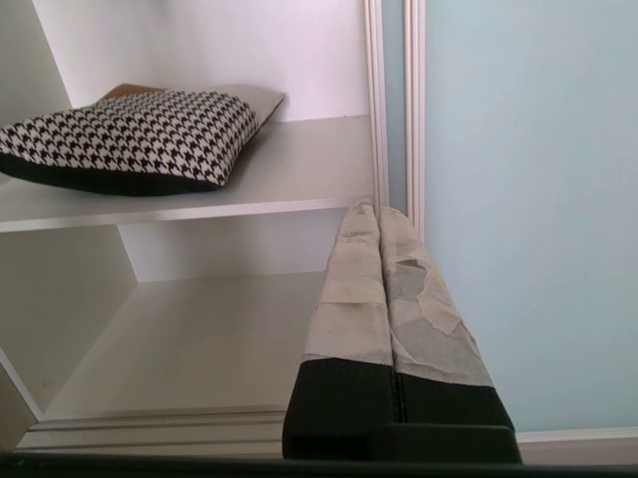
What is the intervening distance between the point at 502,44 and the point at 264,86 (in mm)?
663

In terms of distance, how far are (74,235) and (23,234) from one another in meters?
0.133

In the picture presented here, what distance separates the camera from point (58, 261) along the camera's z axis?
956mm

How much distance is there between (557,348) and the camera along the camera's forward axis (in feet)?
2.057

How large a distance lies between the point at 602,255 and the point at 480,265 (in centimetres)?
15.6

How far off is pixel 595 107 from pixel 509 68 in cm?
10.7

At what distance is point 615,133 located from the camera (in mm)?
466

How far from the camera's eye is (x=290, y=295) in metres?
1.144

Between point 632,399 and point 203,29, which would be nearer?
point 632,399

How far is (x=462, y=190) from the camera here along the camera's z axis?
515 millimetres

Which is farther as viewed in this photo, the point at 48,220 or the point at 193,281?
the point at 193,281

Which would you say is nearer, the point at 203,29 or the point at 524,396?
the point at 524,396

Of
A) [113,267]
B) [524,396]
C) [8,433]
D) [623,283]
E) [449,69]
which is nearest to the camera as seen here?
[449,69]

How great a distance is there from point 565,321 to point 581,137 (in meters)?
0.273

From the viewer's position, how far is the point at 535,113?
0.463 meters

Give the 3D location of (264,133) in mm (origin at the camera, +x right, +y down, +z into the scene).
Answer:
(-119, -232, 954)

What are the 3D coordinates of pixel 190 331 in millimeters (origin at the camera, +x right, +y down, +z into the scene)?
(-313, 227, 1064)

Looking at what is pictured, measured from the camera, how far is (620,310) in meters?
0.584

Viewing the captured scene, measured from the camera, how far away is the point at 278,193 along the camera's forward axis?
65.9 centimetres

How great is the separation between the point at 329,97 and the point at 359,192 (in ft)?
1.529

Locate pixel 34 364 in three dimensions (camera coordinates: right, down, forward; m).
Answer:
(-0.567, 0.251, 0.878)

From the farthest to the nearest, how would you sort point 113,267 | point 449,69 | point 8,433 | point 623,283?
point 113,267 → point 8,433 → point 623,283 → point 449,69

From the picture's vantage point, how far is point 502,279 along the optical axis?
573 mm
